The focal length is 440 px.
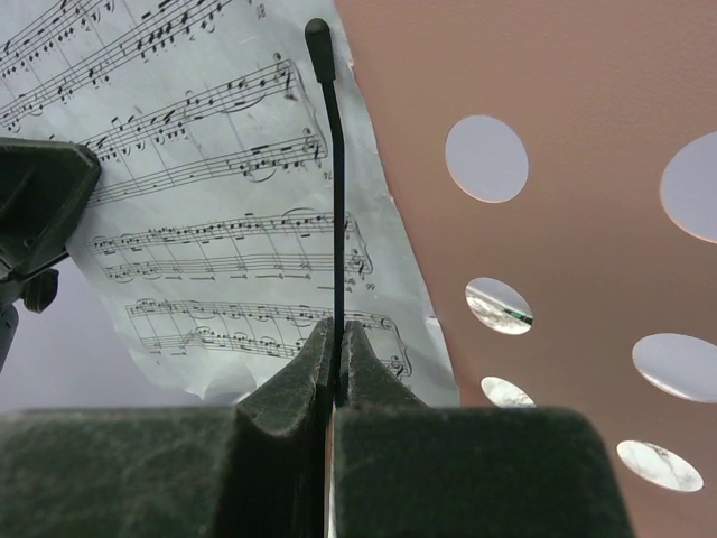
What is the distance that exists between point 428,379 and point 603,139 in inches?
4.15

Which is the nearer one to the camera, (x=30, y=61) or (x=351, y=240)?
(x=351, y=240)

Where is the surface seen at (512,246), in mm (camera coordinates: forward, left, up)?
(109, -37, 6)

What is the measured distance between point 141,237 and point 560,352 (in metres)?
0.171

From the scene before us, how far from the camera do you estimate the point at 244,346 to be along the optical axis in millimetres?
202

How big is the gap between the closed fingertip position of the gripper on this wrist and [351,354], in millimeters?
40

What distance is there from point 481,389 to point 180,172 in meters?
0.134

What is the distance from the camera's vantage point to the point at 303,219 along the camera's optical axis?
0.147 metres

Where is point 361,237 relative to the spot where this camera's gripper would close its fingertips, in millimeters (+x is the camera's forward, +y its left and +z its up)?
(-9, -6, 31)

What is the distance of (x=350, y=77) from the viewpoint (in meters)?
0.110

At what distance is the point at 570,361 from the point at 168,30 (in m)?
0.154

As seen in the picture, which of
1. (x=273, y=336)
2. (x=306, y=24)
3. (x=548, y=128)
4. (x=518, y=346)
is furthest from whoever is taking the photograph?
(x=273, y=336)

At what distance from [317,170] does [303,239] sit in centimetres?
2.7

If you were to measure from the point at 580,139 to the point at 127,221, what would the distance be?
178mm

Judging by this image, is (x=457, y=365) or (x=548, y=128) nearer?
(x=548, y=128)

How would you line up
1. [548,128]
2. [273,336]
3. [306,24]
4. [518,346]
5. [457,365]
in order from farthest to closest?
[273,336] > [457,365] > [518,346] > [306,24] > [548,128]

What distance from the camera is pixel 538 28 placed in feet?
0.257

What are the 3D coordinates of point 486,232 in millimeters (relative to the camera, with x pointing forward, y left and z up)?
(112, -32, 10)

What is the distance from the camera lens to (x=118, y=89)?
15.5 centimetres

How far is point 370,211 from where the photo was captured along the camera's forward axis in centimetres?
13.3

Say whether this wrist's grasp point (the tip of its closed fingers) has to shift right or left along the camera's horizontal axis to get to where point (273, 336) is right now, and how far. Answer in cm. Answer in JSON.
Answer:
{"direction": "left", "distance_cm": 3.2}

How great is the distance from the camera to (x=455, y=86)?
0.093m

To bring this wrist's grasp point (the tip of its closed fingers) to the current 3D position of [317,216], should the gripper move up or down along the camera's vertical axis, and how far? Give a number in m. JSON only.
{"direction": "up", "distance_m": 0.038}

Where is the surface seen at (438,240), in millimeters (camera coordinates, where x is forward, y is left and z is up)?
(124, -22, 9)

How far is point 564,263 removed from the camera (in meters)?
0.102

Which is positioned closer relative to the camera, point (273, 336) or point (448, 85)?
point (448, 85)

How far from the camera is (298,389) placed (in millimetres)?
87
